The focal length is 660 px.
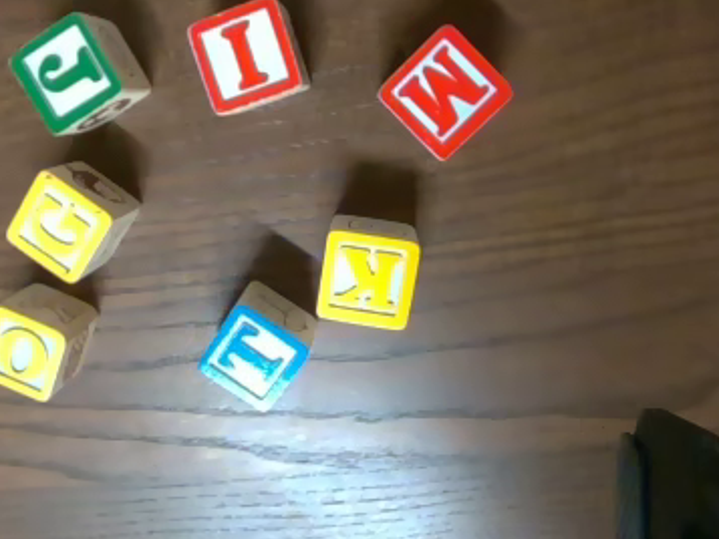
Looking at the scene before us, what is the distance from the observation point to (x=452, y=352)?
0.25 metres

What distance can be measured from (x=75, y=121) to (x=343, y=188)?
96 mm

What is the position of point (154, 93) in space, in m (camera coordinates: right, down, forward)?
(-0.075, -0.065, 0.230)

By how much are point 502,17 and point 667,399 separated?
0.15 m

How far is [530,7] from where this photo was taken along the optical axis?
222mm

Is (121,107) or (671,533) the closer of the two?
(671,533)

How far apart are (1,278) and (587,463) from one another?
0.794 feet

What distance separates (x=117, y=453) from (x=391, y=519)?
0.12 metres

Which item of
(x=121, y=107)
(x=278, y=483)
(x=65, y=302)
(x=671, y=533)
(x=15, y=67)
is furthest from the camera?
(x=278, y=483)

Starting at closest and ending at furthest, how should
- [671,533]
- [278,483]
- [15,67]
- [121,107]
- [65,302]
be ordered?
[671,533], [15,67], [121,107], [65,302], [278,483]

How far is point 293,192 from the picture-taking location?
0.784 feet

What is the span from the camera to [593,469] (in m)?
0.27

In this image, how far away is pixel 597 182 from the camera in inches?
9.32

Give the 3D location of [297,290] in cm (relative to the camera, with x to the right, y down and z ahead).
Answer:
(-2.4, 0.8, 24.9)

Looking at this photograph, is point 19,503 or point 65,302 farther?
point 19,503

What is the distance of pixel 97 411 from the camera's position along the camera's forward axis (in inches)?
10.39

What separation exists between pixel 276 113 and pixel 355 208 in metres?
0.04

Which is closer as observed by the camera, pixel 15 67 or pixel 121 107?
pixel 15 67

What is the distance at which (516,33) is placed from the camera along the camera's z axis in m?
0.22

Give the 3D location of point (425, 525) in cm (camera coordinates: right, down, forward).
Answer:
(2.6, 10.4, 27.3)

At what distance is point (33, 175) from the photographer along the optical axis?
0.783 ft

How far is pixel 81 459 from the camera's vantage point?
0.886 feet

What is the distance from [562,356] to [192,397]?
0.471 ft
